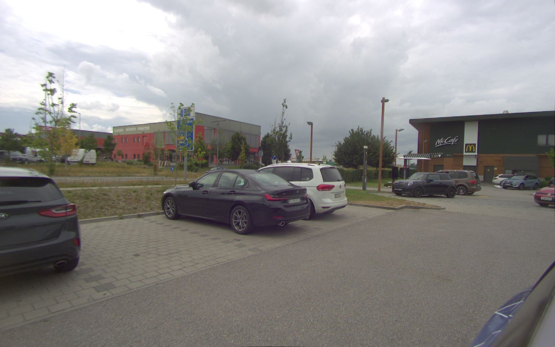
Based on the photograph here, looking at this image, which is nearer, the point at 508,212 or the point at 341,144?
the point at 508,212

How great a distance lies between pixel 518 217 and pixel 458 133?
130ft

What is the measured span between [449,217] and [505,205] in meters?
6.68

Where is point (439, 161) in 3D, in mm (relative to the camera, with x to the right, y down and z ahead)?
(25687, -1258, 44493)

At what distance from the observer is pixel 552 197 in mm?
13297

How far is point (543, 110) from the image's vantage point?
36.6 m

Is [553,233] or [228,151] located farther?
[228,151]

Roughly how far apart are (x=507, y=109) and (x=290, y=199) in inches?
2236

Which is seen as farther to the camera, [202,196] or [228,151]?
[228,151]

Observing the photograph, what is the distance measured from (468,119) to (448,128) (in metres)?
2.72

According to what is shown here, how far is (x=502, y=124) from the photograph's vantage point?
40.2 m

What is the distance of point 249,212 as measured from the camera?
20.8 feet

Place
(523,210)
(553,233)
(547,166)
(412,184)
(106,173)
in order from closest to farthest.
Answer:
(553,233) < (523,210) < (412,184) < (106,173) < (547,166)

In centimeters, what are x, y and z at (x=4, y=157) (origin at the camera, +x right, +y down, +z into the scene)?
(-3339, -155, 3561)

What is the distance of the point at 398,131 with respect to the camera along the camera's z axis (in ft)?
102

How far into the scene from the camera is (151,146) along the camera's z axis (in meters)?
45.3

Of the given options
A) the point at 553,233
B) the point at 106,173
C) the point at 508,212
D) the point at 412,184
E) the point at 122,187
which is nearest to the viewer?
the point at 553,233

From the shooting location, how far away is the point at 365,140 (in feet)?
117

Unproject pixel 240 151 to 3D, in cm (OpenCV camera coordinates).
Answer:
(-689, -363, 5955)

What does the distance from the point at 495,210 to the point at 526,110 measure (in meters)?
36.7

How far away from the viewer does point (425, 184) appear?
16.3m

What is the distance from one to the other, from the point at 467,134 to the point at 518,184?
14197 mm

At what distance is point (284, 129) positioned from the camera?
20866 mm
